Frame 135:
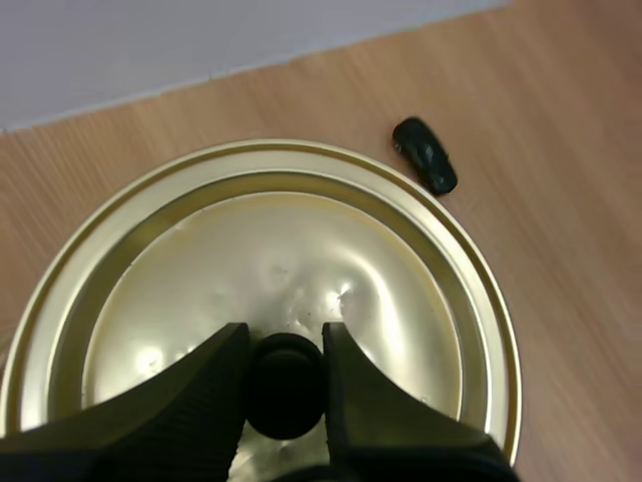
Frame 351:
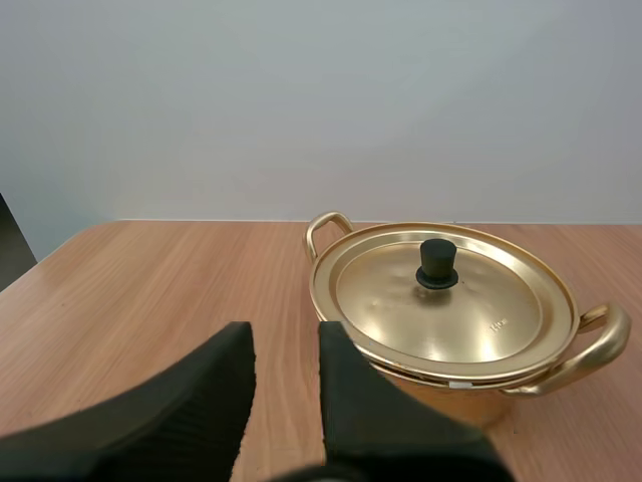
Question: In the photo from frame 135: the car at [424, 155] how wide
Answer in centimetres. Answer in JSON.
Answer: {"answer_cm": 3}

